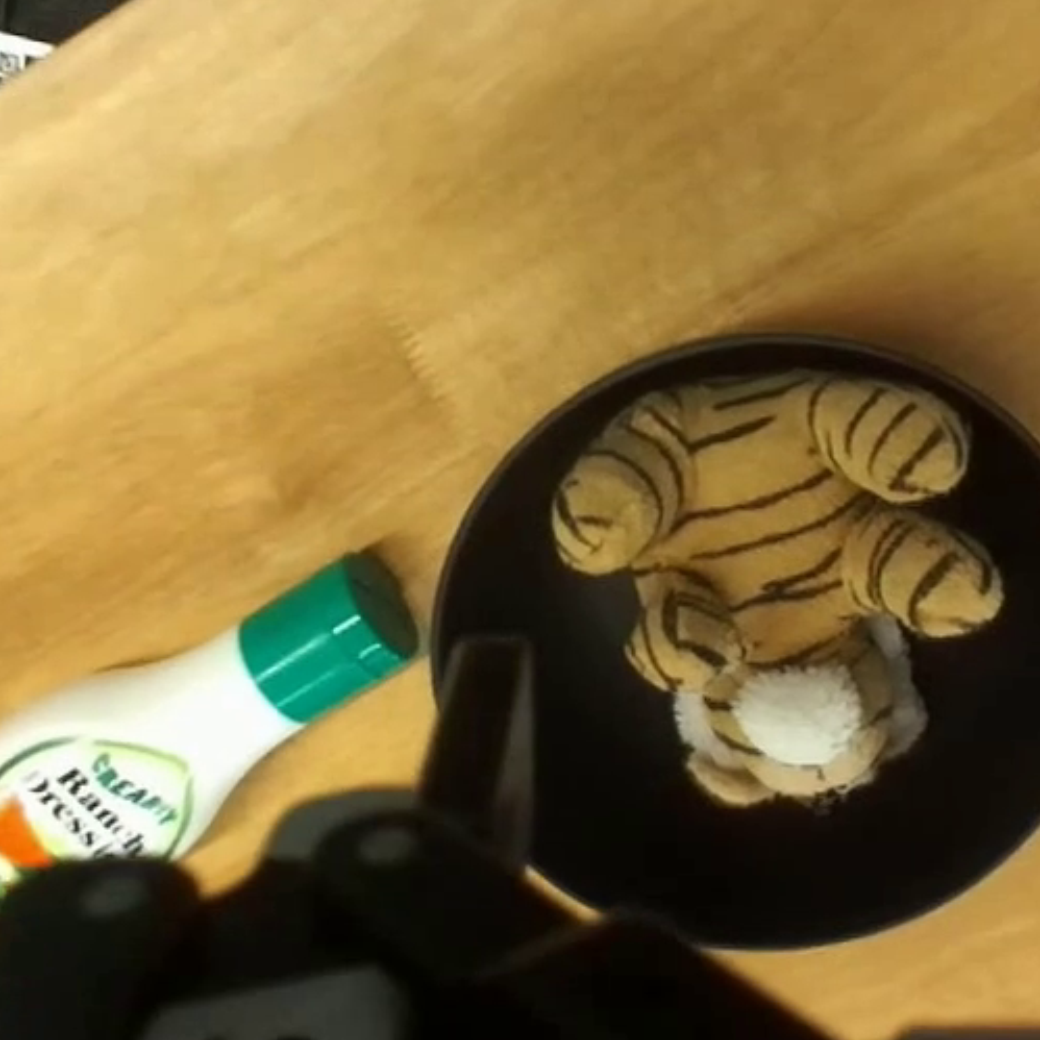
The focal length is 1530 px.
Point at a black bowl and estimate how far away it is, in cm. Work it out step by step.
Location: (768, 888)
Edges: (629, 366), (935, 909)
Size in the image = sqrt((935 - 629)^2 + (909 - 366)^2) = 623 px
Actual size ≈ 16.9 cm
Distance from the camera = focal length * actual size / size in the image = 1530 * 16.9 / 623 = 41.5 cm
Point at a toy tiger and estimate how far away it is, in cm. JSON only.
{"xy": [768, 528], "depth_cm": 37.8}
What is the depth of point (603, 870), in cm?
43.3
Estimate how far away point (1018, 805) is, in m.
0.40
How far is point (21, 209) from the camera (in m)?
0.41
